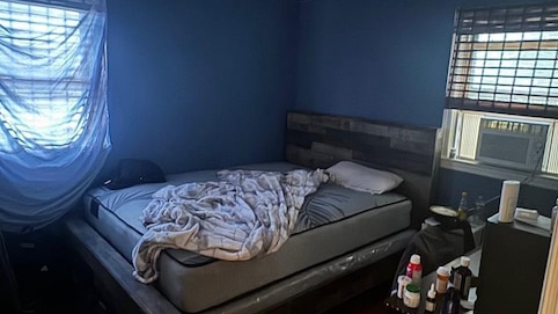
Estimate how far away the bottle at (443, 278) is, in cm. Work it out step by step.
Endpoints: (443, 266), (442, 294)
Physical size ~ 10.6 cm
Apparent size = sqrt((443 - 442)**2 + (294 - 266)**2) = 28 px
Focal length ~ 390 px
Depth = focal length * physical size / apparent size = 390 * 10.6 / 28 = 147.6 cm
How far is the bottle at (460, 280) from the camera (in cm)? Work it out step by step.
Endpoints: (462, 256), (462, 298)
Physical size ~ 15.8 cm
Apparent size = 298 - 256 = 42 px
Depth = focal length * physical size / apparent size = 390 * 15.8 / 42 = 146.7 cm
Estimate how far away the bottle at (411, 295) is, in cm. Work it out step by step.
Endpoints: (412, 279), (411, 308)
Physical size ~ 10.8 cm
Apparent size = sqrt((412 - 411)**2 + (308 - 279)**2) = 29 px
Depth = focal length * physical size / apparent size = 390 * 10.8 / 29 = 145.2 cm
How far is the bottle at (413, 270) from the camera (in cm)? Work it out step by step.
Endpoints: (415, 254), (413, 281)
Physical size ~ 10.5 cm
Apparent size = sqrt((415 - 413)**2 + (281 - 254)**2) = 27 px
Depth = focal length * physical size / apparent size = 390 * 10.5 / 27 = 151.7 cm
